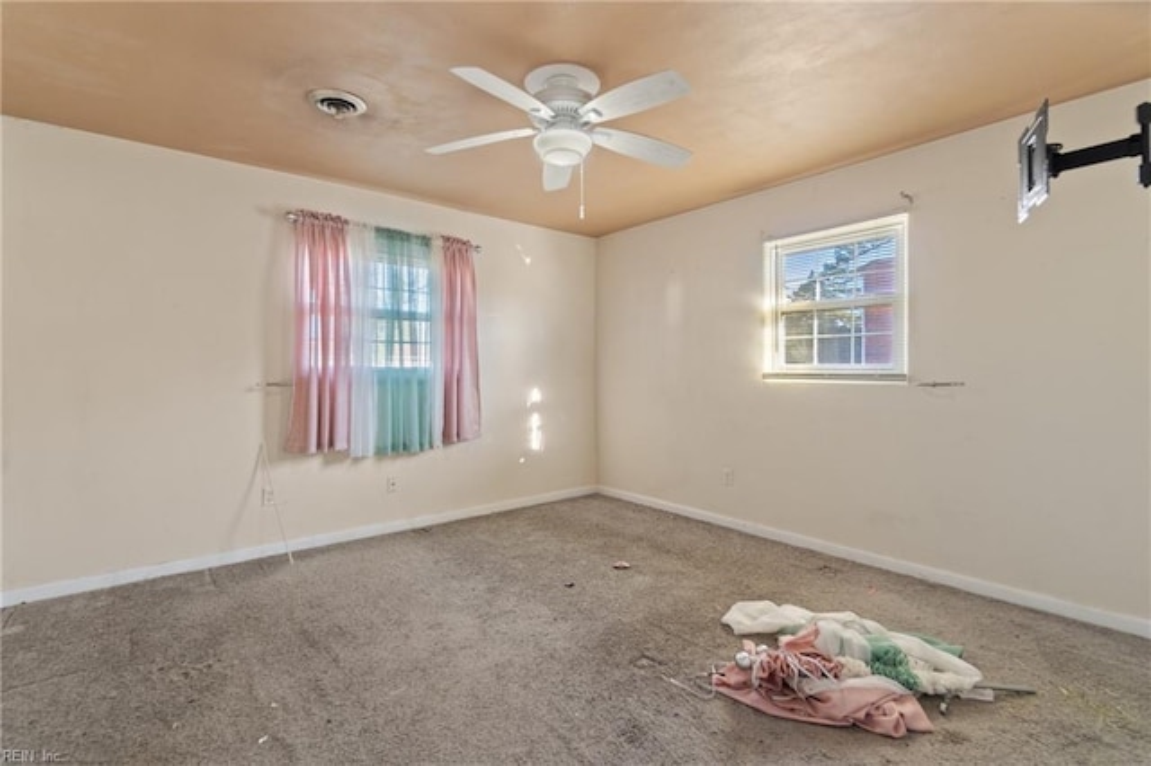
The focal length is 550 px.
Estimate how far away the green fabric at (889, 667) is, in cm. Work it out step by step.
Edge pixels: (866, 662), (920, 686)
Physical span ≈ 23.2 cm
Span in the image = √((920 − 866)² + (686 − 662)²) = 59 px
Depth = focal length × physical span / span in the image = 550 × 23.2 / 59 = 216.3 cm
